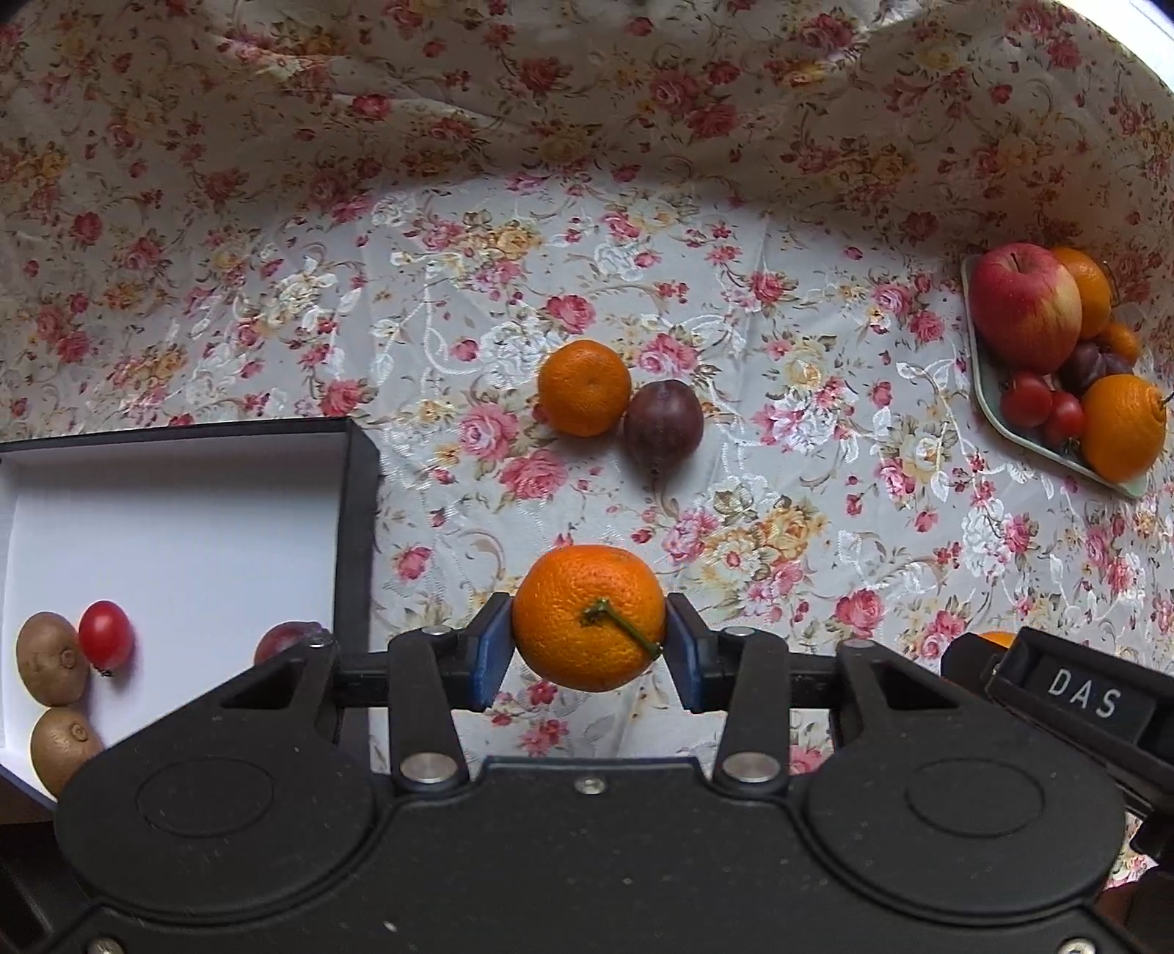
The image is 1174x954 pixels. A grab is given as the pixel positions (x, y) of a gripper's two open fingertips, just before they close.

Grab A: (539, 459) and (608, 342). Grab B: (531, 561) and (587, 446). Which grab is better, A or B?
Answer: A

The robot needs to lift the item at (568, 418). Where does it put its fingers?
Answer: [[592, 466], [644, 365]]

